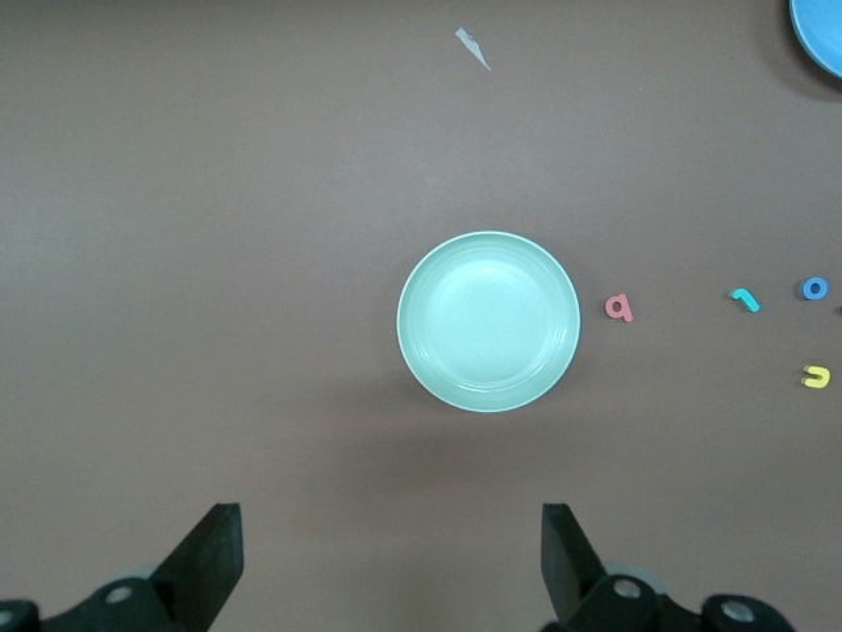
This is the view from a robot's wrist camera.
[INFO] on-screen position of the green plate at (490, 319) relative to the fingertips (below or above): above
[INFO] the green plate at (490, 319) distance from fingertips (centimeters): 42
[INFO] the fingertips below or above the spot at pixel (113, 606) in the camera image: above
